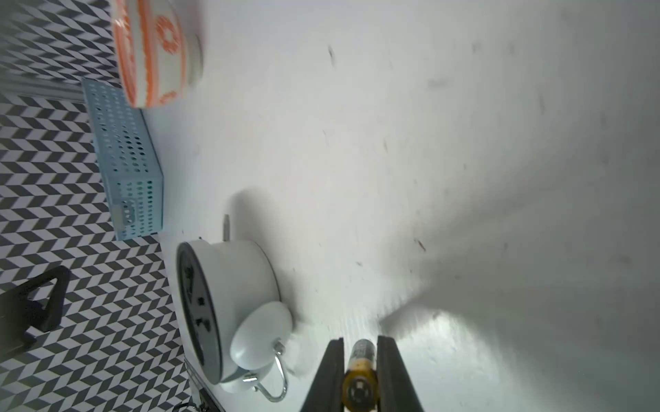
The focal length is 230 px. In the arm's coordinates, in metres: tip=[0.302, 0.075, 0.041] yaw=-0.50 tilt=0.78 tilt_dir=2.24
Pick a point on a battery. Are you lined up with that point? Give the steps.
Battery: at (361, 369)
Where the gripper would land if lowered straight down: (366, 341)
Gap right in the image: about 0.014 m, after correcting for the viewing angle (in raw pixels, the point is left of the landing spot)
Gap up in the image: about 0.009 m, after correcting for the viewing angle (in raw pixels, the point is below the landing spot)
Image right, in the arm's axes = (cos(yaw), sin(yaw)) = (cos(-0.50), sin(-0.50)) = (0.878, -0.479)
Image up, in the arm's axes = (-sin(yaw), cos(yaw)) = (0.479, 0.878)
Move = gap right * image right + gap up * image up = 0.014 * (0.878, -0.479) + 0.009 * (0.479, 0.878) = (0.017, 0.001) m
New position = tip + move = (0.302, 0.075) + (0.017, 0.001) = (0.319, 0.076) m
Distance to move = sqrt(0.017^2 + 0.001^2) = 0.017 m
Lined up (within 0.02 m)? 0.017 < 0.02, so yes
